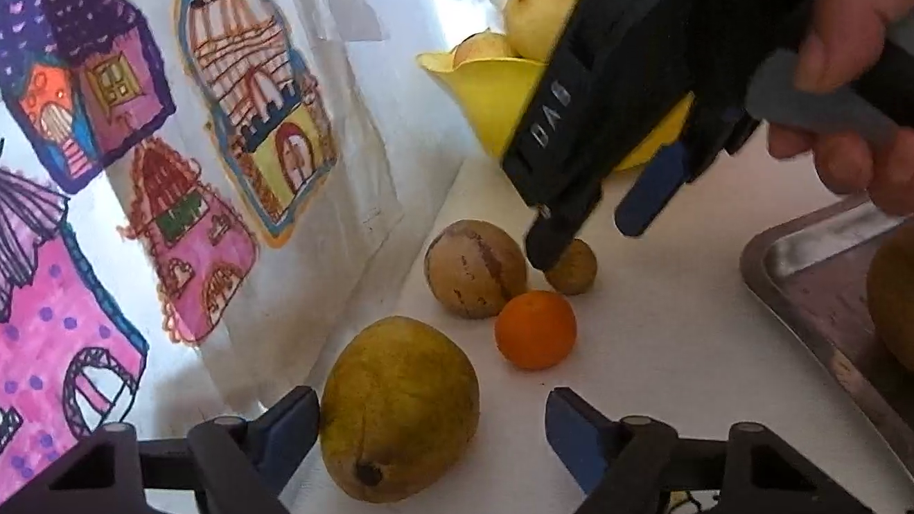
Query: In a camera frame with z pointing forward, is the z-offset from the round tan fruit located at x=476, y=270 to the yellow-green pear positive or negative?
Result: negative
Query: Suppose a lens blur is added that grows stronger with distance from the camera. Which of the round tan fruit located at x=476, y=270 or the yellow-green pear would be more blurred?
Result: the round tan fruit
